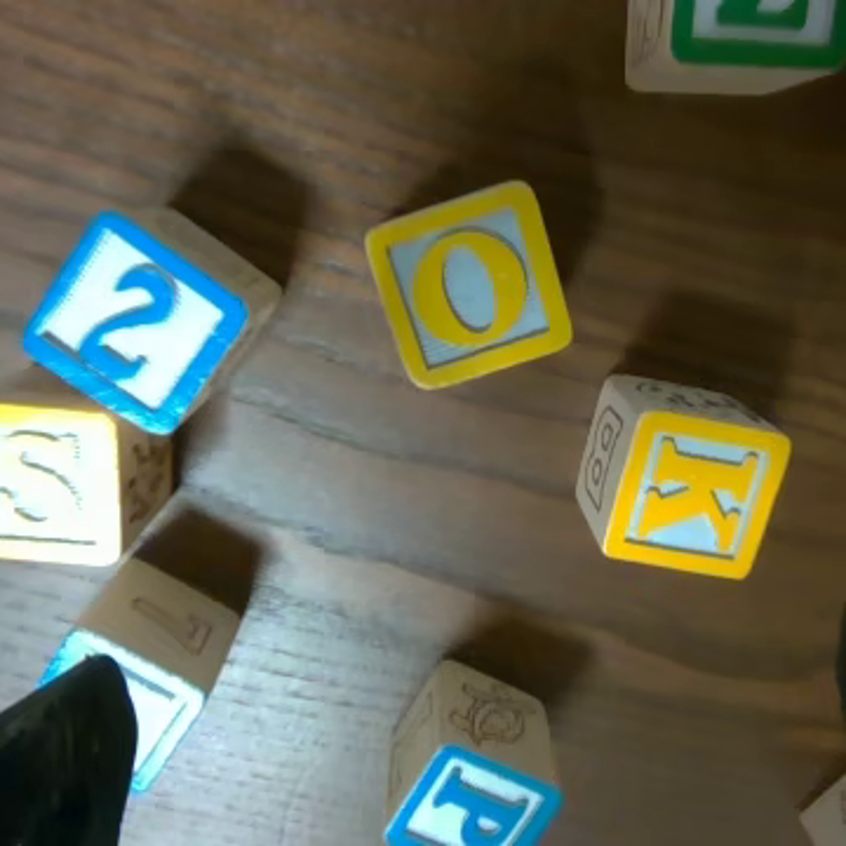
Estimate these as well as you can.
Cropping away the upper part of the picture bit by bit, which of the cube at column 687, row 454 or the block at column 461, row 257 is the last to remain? The cube
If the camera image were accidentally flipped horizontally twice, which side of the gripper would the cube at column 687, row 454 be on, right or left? Right
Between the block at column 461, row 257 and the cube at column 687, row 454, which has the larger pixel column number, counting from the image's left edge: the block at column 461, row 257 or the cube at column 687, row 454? The cube
